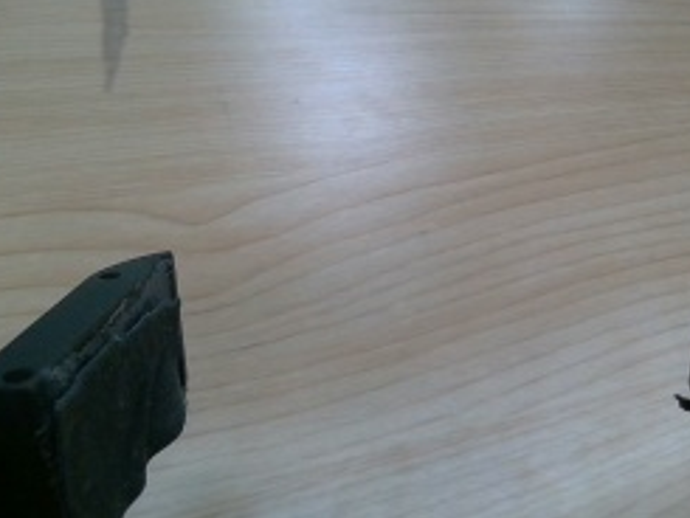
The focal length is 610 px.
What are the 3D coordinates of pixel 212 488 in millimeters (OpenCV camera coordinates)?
(-25, 43, 116)

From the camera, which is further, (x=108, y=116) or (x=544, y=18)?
(x=544, y=18)

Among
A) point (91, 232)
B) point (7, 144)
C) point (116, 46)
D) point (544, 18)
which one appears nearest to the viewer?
point (91, 232)

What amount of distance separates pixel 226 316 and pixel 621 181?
0.125m

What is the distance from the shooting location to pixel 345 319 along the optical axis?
0.471 ft

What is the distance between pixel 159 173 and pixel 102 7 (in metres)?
0.098

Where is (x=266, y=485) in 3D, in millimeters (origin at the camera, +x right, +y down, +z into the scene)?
(-15, 43, 117)

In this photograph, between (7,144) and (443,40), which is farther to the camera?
(443,40)

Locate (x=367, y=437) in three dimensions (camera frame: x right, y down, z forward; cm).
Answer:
(0.5, 3.7, 12.4)

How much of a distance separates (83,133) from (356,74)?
90mm

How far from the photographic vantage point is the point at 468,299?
150 mm

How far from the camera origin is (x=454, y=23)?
24.4cm

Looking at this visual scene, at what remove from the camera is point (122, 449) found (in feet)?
0.252

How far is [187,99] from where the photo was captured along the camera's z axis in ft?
0.648

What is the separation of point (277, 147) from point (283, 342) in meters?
0.070

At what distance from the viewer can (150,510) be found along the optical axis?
0.368 feet

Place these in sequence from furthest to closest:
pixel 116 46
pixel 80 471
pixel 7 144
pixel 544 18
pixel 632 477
pixel 544 18 > pixel 116 46 > pixel 7 144 > pixel 632 477 > pixel 80 471

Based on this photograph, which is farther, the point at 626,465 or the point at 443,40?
the point at 443,40

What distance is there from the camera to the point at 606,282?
0.156 meters

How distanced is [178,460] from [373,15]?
0.189 metres

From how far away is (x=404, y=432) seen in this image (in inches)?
4.93

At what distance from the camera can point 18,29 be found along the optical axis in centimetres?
21.9

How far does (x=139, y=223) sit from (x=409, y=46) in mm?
125
